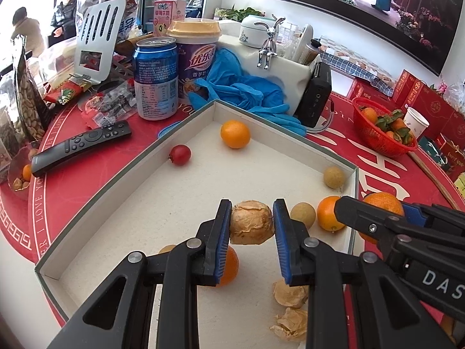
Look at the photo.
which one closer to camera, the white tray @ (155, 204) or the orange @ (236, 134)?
the white tray
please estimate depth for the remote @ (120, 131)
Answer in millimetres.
211 mm
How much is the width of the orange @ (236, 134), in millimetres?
36 mm
